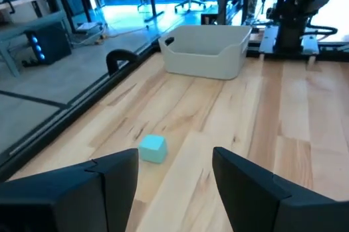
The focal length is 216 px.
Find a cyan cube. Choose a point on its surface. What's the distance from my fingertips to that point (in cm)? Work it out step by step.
Where the fingertips would meet: at (174, 157), depth ≈ 11.0 cm
Cyan cube: at (153, 148), depth ≈ 30.6 cm
Forward = object depth - fingertip depth = 30.6 - 11.0 = 19.6 cm
Right of the fingertips ≈ -1.3 cm
Down from the fingertips ≈ 2.1 cm
Straight-line distance = √(forward² + right² + down²) = √(19.6² + (-1.3)² + 2.1²) = 19.8 cm
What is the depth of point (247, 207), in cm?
7.3
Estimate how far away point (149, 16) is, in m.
4.191
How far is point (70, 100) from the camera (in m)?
2.161
